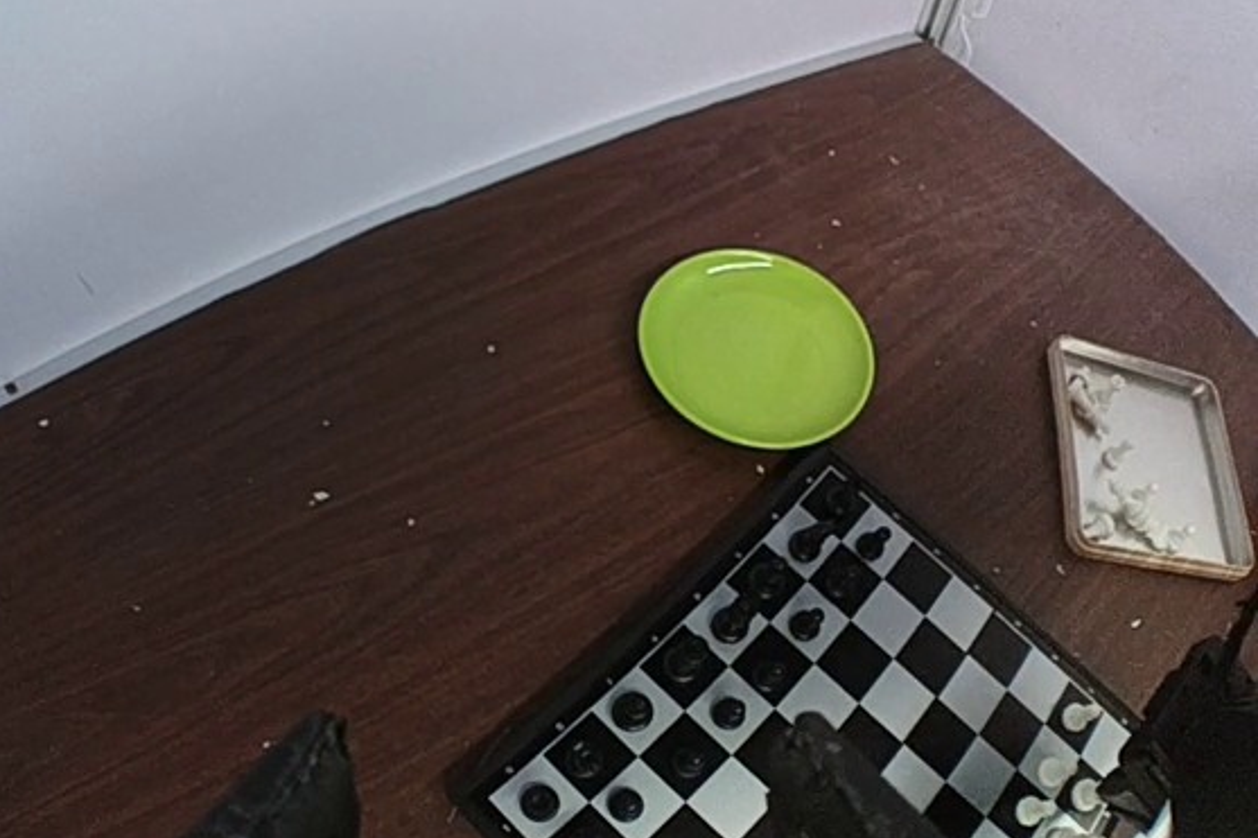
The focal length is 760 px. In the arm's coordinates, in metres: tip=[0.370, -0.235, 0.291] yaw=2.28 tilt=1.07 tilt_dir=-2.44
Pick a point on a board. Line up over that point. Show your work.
Board: at (924, 667)
Where the gripper would land: (555, 827)
Offset right in the picture: about 0.191 m
Offset up in the picture: about 0.068 m
Picture right, in the arm's axes = (cos(yaw), sin(yaw)) = (cos(2.28), sin(2.28)) = (-0.651, 0.759)
Picture up, in the arm's axes = (-sin(yaw), cos(yaw)) = (-0.759, -0.651)
Move = offset right * picture right + offset up * picture up = 0.191 * (-0.651, 0.759) + 0.068 * (-0.759, -0.651) = (-0.176, 0.101) m
Goal = tip + move = (0.370, -0.235) + (-0.176, 0.101) = (0.194, -0.134) m
Distance to move = sqrt((-0.176)^2 + 0.101^2) = 0.203 m
Lined up before the move (within 0.02 m)? 0.203 >= 0.02, so no
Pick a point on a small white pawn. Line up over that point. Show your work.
Small white pawn: at (1035, 812)
Where the gripper would land: (555, 827)
Offset right in the picture: about 0.245 m
Offset up in the picture: about -0.020 m
Picture right, in the arm's axes = (cos(yaw), sin(yaw)) = (cos(2.28), sin(2.28)) = (-0.651, 0.759)
Picture up, in the arm's axes = (-sin(yaw), cos(yaw)) = (-0.759, -0.651)
Move = offset right * picture right + offset up * picture up = 0.245 * (-0.651, 0.759) + (-0.020) * (-0.759, -0.651) = (-0.144, 0.199) m
Goal = tip + move = (0.370, -0.235) + (-0.144, 0.199) = (0.226, -0.036) m
Distance to move = sqrt((-0.144)^2 + 0.199^2) = 0.246 m
Lined up before the move (within 0.02 m)? 0.246 >= 0.02, so no
